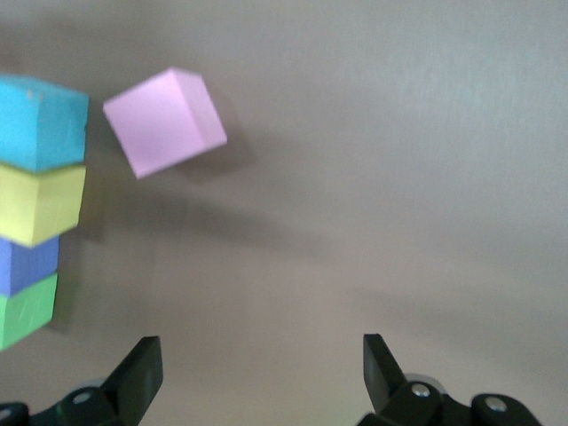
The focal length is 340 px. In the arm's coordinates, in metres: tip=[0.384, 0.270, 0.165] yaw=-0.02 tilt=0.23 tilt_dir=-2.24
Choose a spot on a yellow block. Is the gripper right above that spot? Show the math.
Yellow block: at (40, 203)
Where the gripper would land: (296, 227)
Error right in the image ≈ -0.213 m
Error up in the image ≈ 0.033 m
Image right, in the arm's axes = (cos(yaw), sin(yaw)) = (cos(-0.02), sin(-0.02)) = (1.000, -0.020)
Image up, in the arm's axes = (-sin(yaw), cos(yaw)) = (0.020, 1.000)
Move = error right * image right + error up * image up = -0.213 * (1.000, -0.020) + 0.033 * (0.020, 1.000) = (-0.212, 0.037) m
Goal = tip + move = (0.384, 0.270) + (-0.212, 0.037) = (0.172, 0.307) m
Distance to move = sqrt((-0.212)^2 + 0.037^2) = 0.215 m
Lined up (within 0.02 m)? 0.215 >= 0.02, so no
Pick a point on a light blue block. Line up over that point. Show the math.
Light blue block: at (42, 114)
Where the gripper would land: (296, 227)
Error right in the image ≈ -0.190 m
Error up in the image ≈ 0.104 m
Image right, in the arm's axes = (cos(yaw), sin(yaw)) = (cos(-0.02), sin(-0.02)) = (1.000, -0.020)
Image up, in the arm's axes = (-sin(yaw), cos(yaw)) = (0.020, 1.000)
Move = error right * image right + error up * image up = -0.190 * (1.000, -0.020) + 0.104 * (0.020, 1.000) = (-0.188, 0.108) m
Goal = tip + move = (0.384, 0.270) + (-0.188, 0.108) = (0.196, 0.378) m
Distance to move = sqrt((-0.188)^2 + 0.108^2) = 0.217 m
Already lined up (within 0.02 m)? 0.217 >= 0.02, so no
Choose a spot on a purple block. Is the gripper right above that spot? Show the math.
Purple block: at (164, 120)
Where the gripper would land: (296, 227)
Error right in the image ≈ -0.087 m
Error up in the image ≈ 0.099 m
Image right, in the arm's axes = (cos(yaw), sin(yaw)) = (cos(-0.02), sin(-0.02)) = (1.000, -0.020)
Image up, in the arm's axes = (-sin(yaw), cos(yaw)) = (0.020, 1.000)
Move = error right * image right + error up * image up = -0.087 * (1.000, -0.020) + 0.099 * (0.020, 1.000) = (-0.085, 0.101) m
Goal = tip + move = (0.384, 0.270) + (-0.085, 0.101) = (0.299, 0.371) m
Distance to move = sqrt((-0.085)^2 + 0.101^2) = 0.132 m
Lined up (within 0.02 m)? 0.132 >= 0.02, so no
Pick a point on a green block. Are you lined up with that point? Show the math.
Green block: at (27, 311)
Where the gripper would land: (296, 227)
Error right in the image ≈ -0.269 m
Error up in the image ≈ -0.084 m
Image right, in the arm's axes = (cos(yaw), sin(yaw)) = (cos(-0.02), sin(-0.02)) = (1.000, -0.020)
Image up, in the arm's axes = (-sin(yaw), cos(yaw)) = (0.020, 1.000)
Move = error right * image right + error up * image up = -0.269 * (1.000, -0.020) + (-0.084) * (0.020, 1.000) = (-0.271, -0.079) m
Goal = tip + move = (0.384, 0.270) + (-0.271, -0.079) = (0.113, 0.191) m
Distance to move = sqrt((-0.271)^2 + (-0.079)^2) = 0.282 m
Lined up (within 0.02 m)? 0.282 >= 0.02, so no
